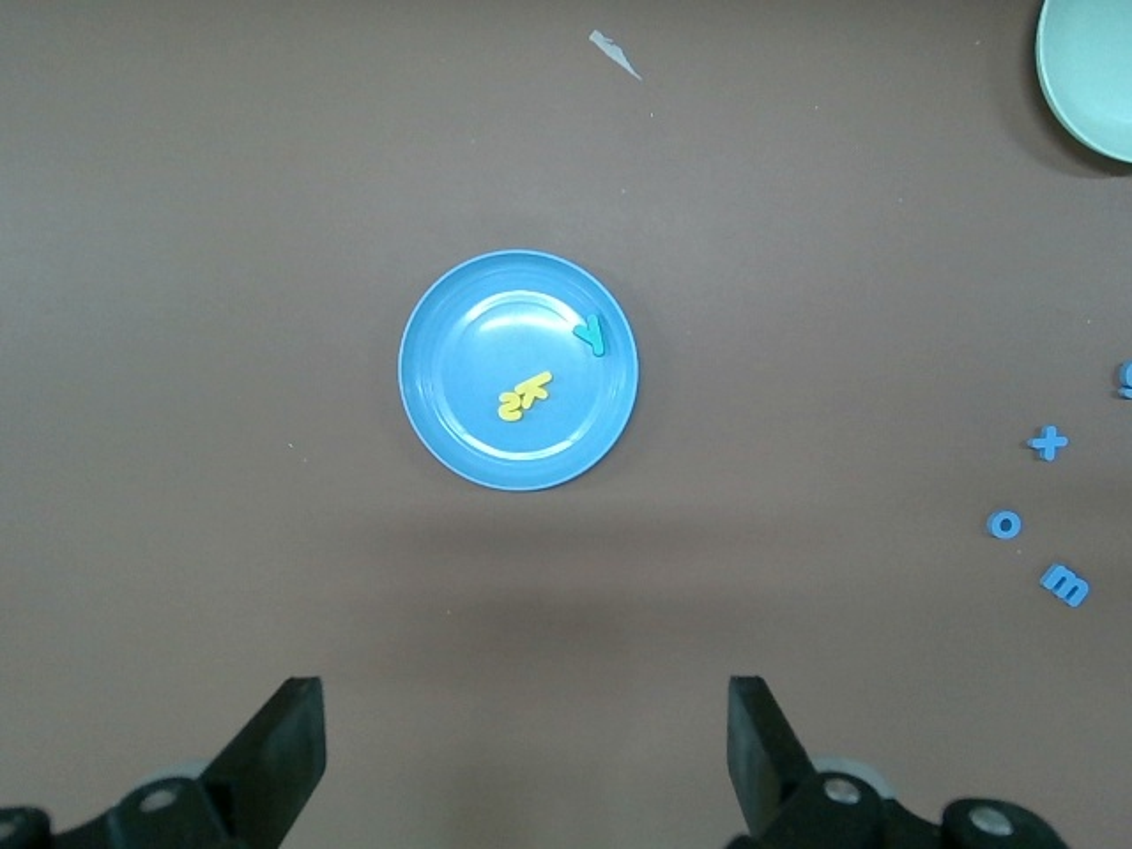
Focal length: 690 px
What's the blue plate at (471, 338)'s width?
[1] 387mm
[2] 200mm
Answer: 2
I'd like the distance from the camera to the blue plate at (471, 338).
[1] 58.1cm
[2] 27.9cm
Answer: 1
